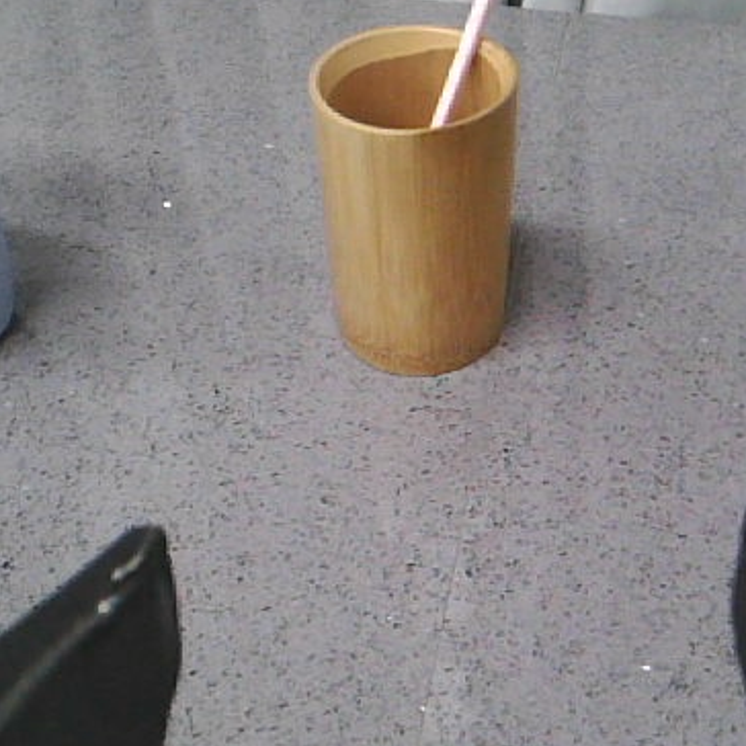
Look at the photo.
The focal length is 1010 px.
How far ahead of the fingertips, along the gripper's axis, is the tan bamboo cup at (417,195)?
26.8 cm

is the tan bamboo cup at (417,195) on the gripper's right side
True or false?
false

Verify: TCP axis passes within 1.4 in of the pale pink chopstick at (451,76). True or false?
true

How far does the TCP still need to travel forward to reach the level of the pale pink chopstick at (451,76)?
31.9 cm

